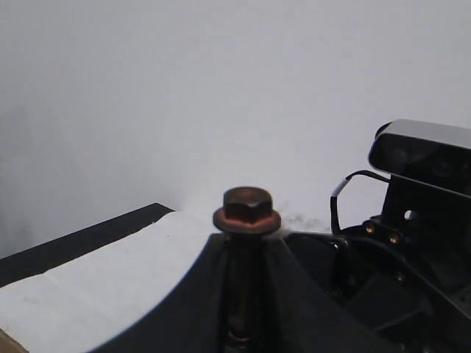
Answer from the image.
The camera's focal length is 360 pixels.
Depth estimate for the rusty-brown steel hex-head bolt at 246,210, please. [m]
0.11m.
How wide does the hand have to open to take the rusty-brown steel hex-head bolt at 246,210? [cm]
2cm.
